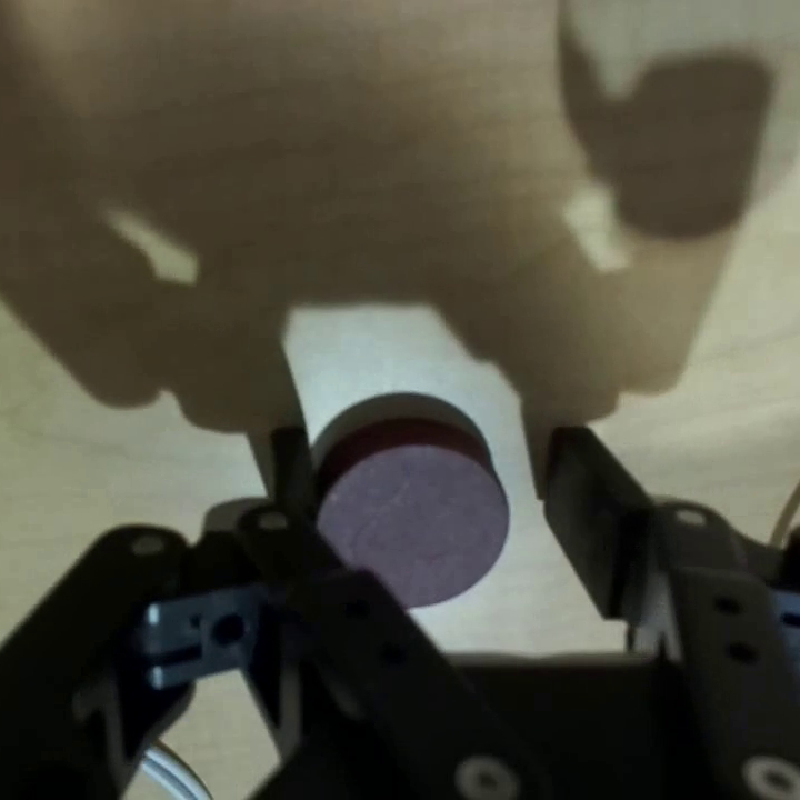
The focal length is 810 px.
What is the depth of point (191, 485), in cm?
17.3
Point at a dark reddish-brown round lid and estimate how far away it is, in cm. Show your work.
Position in the image: (411, 492)
Edges: (375, 423), (448, 597)
Apparent span = √((448 − 375)² + (597 − 423)²) = 189 px
True span ≈ 3.6 cm
Distance from the camera = focal length × true span / apparent span = 810 × 3.6 / 189 = 15.4 cm
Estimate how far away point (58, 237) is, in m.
0.151
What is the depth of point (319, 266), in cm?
15.5
